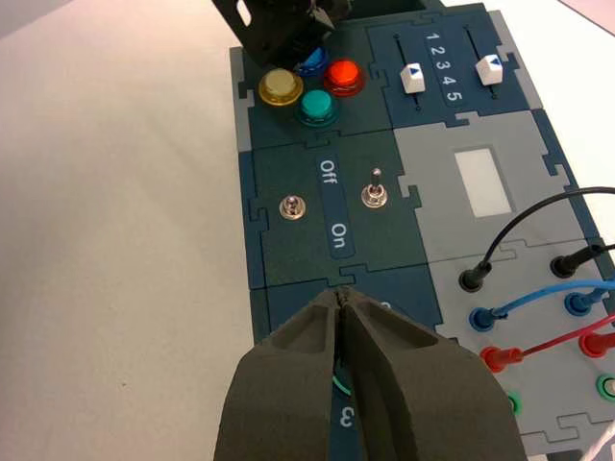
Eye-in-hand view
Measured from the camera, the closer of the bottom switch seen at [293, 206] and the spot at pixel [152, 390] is the bottom switch seen at [293, 206].
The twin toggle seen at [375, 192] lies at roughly 10.4 inches from the camera.
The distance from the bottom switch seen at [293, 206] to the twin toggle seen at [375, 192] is 2.1 inches.
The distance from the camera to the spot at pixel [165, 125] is 16.2 inches.
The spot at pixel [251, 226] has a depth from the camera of 10.5 inches.
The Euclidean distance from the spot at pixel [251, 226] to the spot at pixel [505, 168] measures 6.9 inches.
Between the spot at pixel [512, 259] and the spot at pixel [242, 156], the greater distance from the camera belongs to the spot at pixel [242, 156].
